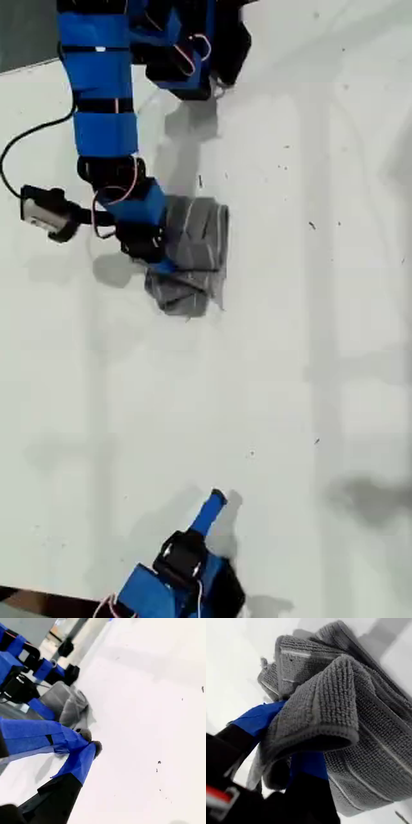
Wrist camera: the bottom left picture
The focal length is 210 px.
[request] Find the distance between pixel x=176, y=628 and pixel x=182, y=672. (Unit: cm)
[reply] about 8.6 cm
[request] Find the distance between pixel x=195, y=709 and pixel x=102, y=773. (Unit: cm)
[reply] about 13.3 cm
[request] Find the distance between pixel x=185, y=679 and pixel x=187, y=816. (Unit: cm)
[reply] about 13.0 cm
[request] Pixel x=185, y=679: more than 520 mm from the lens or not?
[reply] no
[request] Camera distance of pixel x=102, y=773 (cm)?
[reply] about 25.7 cm
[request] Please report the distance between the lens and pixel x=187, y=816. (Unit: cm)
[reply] about 15.4 cm
